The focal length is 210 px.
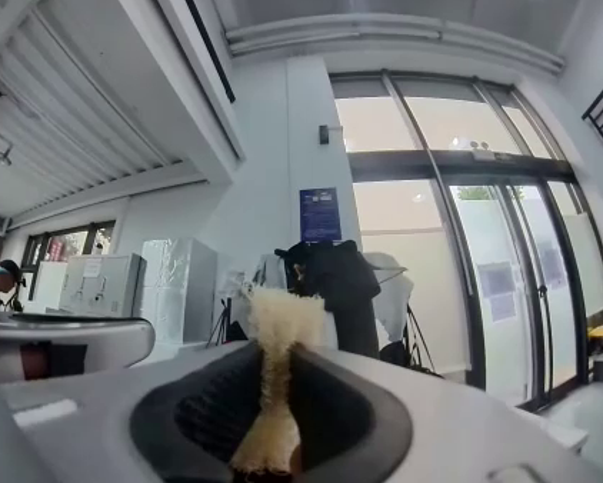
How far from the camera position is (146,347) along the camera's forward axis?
12.1 centimetres

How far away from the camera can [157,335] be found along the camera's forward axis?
43.05 inches

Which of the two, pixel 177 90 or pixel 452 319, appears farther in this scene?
pixel 452 319

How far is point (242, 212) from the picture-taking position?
1.76m

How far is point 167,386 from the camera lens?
0.06m

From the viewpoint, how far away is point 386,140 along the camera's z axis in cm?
238.4

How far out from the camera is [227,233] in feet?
5.56

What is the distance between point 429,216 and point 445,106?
6.524 feet

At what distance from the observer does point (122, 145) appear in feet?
5.24

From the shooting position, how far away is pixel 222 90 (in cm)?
142.0

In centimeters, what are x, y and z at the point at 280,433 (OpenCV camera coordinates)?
(-0.9, 10.7, 9.6)

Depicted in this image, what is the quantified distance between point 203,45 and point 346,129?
1.89 m

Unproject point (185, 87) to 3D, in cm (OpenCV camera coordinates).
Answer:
(-73.4, -100.0, 108.1)

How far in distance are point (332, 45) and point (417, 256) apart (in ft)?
10.63

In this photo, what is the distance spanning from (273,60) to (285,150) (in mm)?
2078

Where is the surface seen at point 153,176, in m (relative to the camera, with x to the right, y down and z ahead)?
(-1.559, -0.693, 1.908)

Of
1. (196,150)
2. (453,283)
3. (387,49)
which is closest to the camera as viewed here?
(196,150)

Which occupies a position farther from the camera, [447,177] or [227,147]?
[447,177]

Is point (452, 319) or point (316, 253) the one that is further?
point (452, 319)

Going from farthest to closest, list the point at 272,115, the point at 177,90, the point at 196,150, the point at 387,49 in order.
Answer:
the point at 387,49
the point at 272,115
the point at 196,150
the point at 177,90

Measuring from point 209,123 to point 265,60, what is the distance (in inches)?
91.96

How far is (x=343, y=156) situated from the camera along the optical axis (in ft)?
6.10

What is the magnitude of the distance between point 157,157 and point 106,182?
974 mm
